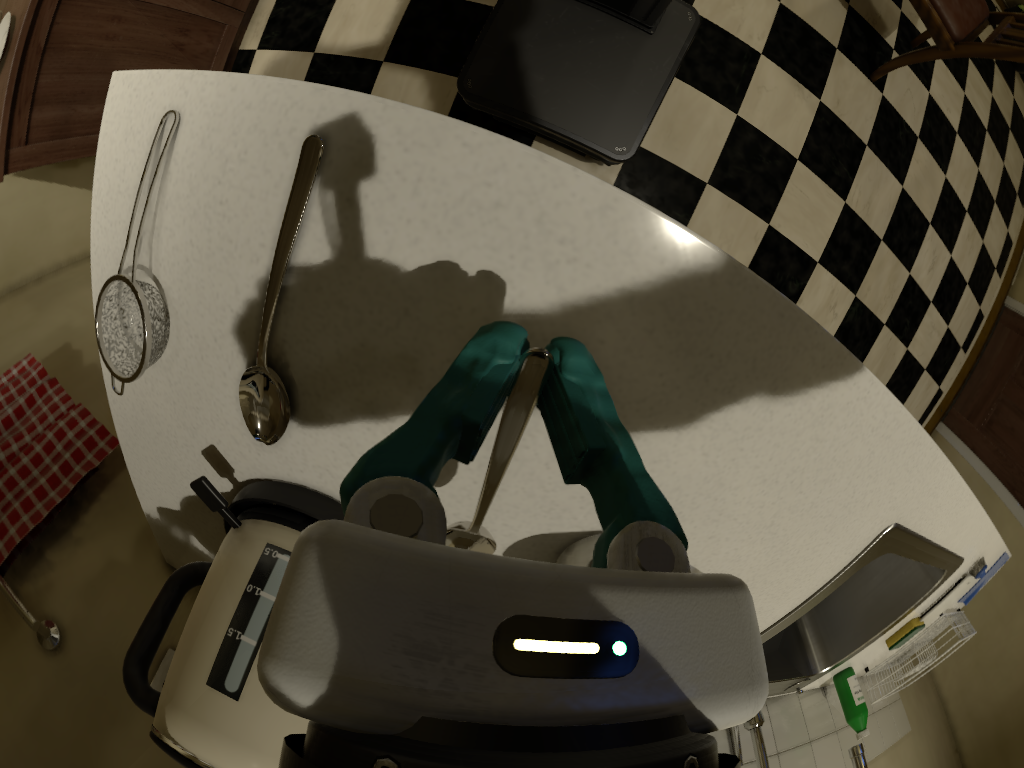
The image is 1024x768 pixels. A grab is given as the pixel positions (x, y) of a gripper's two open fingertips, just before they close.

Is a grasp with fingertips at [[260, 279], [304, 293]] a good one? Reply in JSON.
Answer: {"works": true}

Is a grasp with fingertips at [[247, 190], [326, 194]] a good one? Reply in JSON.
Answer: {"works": false, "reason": "slips"}

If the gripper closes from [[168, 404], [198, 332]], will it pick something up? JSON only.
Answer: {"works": false, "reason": "slips"}

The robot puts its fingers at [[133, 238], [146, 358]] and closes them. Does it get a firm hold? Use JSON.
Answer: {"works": false, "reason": "too_narrow"}

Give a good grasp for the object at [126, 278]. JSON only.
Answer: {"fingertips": [[109, 300], [173, 302]]}

